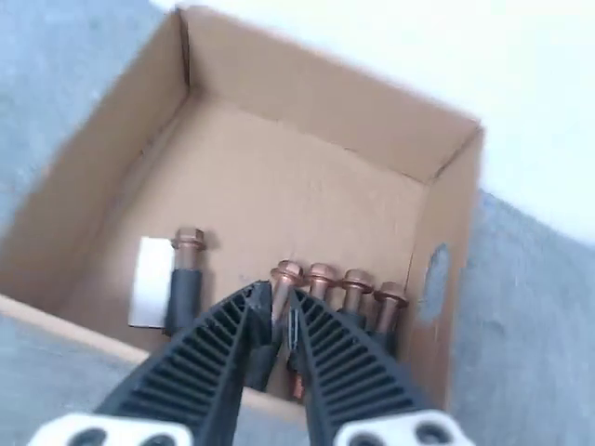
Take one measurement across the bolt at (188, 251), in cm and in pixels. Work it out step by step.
True size ≈ 2.5 cm
Edge pixels: (188, 227), (188, 268)
Size in pixels = 268 - 227 = 41 px
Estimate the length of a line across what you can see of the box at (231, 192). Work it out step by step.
True size ≈ 20.7 cm
Edge pixels: (52, 166), (468, 228)
Size in pixels = √((468 - 52)² + (228 - 166)²) = 421 px
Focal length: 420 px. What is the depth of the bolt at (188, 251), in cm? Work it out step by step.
Distance = focal length × true size / size in pixels = 420 × 2.5 / 41 = 25.6 cm
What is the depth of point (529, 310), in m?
0.28
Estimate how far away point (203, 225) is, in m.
0.26
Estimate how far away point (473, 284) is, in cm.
28.4
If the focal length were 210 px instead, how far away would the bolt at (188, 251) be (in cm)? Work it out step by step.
Distance = focal length × true size / size in pixels = 210 × 2.5 / 41 = 12.8 cm
